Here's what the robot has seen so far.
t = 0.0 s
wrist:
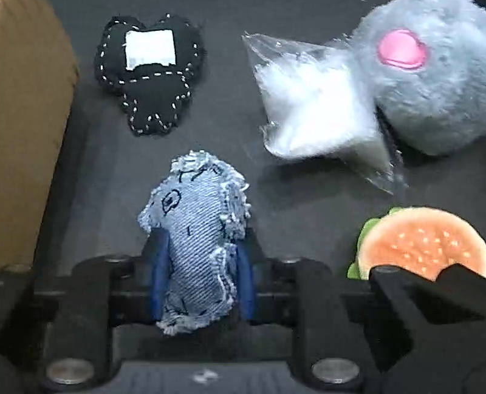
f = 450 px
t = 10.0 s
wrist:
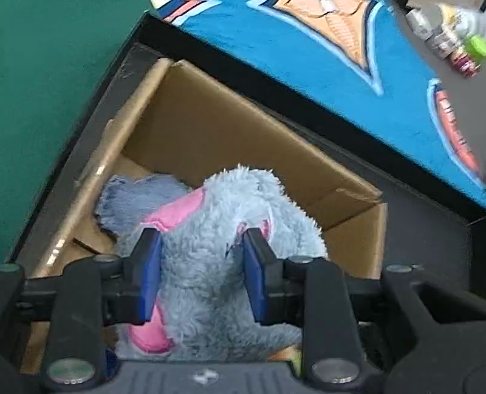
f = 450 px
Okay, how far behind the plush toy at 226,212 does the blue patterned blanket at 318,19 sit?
Roughly 34.5 cm

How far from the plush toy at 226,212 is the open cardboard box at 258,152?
Roughly 10.8 cm

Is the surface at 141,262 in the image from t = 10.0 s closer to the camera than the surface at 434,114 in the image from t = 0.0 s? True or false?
True

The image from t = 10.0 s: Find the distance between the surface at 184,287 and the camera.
Roughly 14.3 cm

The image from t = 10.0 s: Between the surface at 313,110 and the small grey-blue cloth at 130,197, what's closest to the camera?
The small grey-blue cloth at 130,197

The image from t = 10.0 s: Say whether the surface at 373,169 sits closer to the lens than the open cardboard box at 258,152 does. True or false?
False

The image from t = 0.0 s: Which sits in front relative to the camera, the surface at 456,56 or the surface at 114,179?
The surface at 456,56

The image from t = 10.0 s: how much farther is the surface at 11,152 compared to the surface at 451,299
Roughly 17.6 cm

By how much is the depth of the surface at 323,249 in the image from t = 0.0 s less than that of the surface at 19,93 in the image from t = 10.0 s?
7.5 cm

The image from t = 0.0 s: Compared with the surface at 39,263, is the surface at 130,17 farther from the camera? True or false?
True

